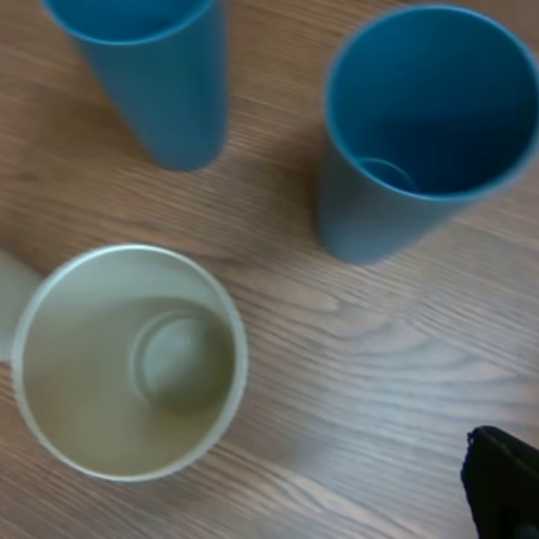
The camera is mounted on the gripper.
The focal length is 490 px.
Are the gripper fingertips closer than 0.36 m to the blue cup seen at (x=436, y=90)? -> yes
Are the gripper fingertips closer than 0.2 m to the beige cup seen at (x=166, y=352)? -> no
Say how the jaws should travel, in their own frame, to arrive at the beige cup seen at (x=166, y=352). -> 0.047 m left, 0.138 m down and 0.222 m forward
